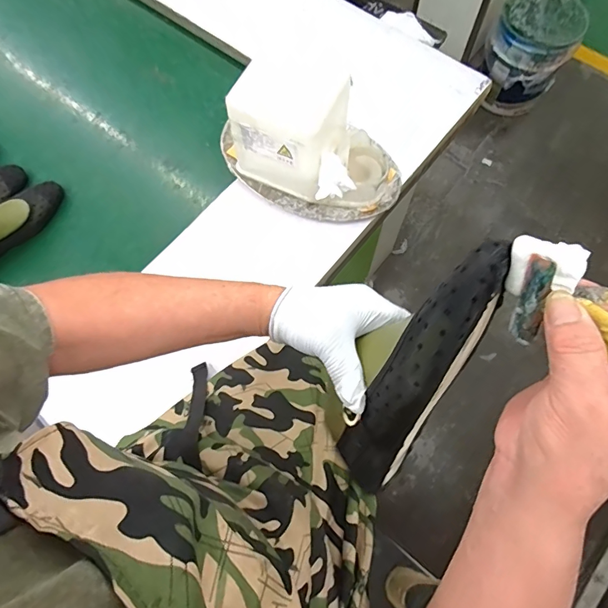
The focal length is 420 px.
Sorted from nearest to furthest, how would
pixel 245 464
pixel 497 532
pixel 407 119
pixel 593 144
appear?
pixel 497 532
pixel 245 464
pixel 407 119
pixel 593 144

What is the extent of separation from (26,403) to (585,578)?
143.7 cm

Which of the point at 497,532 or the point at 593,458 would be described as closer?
the point at 593,458

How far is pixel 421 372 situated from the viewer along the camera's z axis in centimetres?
28.4

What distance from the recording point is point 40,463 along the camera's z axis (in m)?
0.24

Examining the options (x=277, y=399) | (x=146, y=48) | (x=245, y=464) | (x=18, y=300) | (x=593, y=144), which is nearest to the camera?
(x=18, y=300)

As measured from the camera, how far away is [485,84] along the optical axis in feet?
2.74

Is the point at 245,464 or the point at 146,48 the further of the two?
the point at 146,48

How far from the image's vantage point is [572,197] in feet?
5.40

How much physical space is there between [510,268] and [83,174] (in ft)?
2.80

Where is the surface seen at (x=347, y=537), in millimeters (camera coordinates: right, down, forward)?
(52, 284, 516)

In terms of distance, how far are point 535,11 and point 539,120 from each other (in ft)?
1.34

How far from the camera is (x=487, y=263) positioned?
25.6cm

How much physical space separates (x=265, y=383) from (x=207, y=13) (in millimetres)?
906

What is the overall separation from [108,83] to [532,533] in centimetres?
112.4

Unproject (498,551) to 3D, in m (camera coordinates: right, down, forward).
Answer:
(0.114, 0.144, 0.248)

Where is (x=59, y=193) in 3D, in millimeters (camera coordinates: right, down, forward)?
(-483, -219, 837)

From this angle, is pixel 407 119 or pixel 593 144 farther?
pixel 593 144

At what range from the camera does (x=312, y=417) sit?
569 millimetres

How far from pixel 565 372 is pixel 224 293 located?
10.75 inches

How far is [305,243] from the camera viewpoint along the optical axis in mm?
736

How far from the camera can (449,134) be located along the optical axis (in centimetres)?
81.9

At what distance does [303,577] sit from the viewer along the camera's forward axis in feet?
1.38
